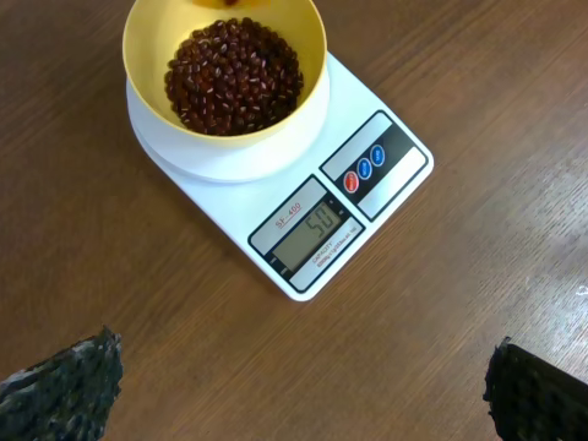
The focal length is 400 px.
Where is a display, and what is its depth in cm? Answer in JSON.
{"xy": [319, 224], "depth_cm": 28.7}
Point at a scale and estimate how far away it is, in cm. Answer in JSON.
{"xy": [300, 194], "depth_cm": 28.6}
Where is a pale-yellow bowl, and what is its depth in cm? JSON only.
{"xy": [164, 20], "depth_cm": 25.5}
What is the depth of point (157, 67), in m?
0.263
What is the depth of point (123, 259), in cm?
29.2
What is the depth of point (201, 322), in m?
0.287
